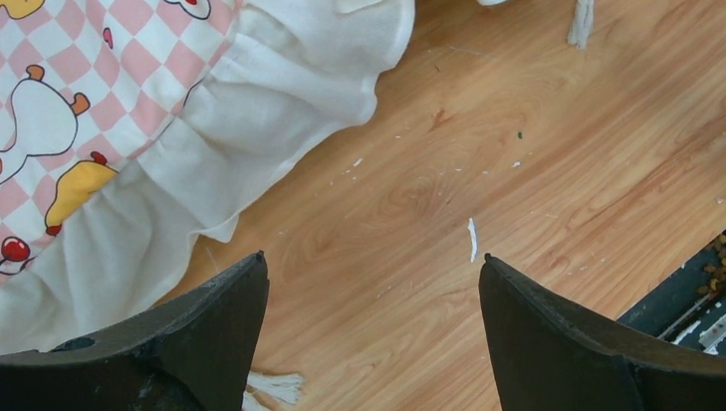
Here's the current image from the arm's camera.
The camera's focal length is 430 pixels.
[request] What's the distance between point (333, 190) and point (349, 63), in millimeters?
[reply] approximately 116 mm
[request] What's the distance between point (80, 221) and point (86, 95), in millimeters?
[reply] approximately 62 mm
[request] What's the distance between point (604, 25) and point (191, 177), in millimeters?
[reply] approximately 360 mm
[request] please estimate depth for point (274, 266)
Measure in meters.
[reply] approximately 0.321 m
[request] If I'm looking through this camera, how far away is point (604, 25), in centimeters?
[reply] approximately 36.8 cm
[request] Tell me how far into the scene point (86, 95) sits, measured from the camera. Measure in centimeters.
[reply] approximately 21.5 cm
